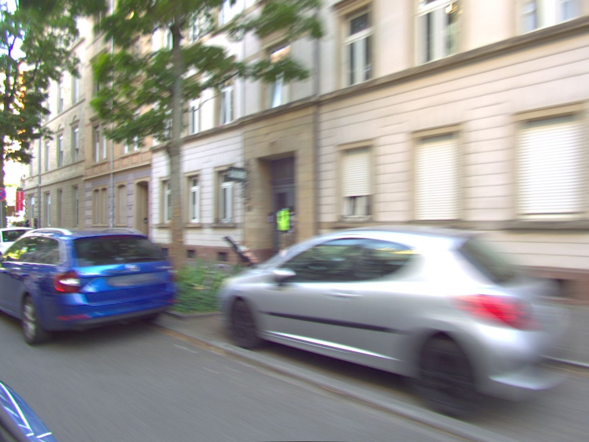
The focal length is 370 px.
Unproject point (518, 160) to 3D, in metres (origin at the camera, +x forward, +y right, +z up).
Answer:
(6.71, 4.18, 1.10)

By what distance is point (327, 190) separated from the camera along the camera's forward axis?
32.0ft

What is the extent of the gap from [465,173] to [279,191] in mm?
5943

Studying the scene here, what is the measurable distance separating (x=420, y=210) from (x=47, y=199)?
96.4 feet

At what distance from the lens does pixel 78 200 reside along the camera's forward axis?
22.8 meters

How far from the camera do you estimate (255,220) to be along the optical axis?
11.5 metres

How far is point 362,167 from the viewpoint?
363 inches

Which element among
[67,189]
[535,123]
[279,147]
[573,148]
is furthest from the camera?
[67,189]

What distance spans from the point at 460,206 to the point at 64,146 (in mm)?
25813

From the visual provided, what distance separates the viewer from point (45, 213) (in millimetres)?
28159

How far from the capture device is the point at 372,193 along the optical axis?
353 inches

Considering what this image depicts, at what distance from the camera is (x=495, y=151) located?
6.96 meters

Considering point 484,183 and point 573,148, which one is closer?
point 573,148

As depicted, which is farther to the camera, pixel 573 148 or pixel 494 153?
pixel 494 153

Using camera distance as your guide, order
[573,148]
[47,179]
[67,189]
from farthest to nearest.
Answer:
[47,179] > [67,189] > [573,148]

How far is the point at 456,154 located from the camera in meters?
7.64

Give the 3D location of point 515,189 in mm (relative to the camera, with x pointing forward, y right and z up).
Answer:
(6743, 4137, 570)

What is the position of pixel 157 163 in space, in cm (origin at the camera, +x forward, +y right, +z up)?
(1630, -602, 244)

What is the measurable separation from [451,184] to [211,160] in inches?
340

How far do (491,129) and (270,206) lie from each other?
690 centimetres

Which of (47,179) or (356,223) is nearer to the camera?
(356,223)

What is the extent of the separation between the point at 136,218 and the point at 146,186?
1546mm

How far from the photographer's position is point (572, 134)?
6.29m
